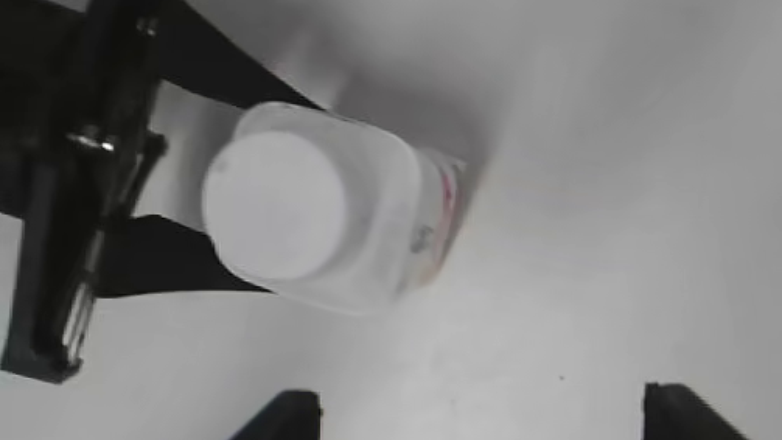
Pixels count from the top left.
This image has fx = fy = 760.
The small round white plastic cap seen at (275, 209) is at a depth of 192 millimetres.
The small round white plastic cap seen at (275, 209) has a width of 37 millimetres.
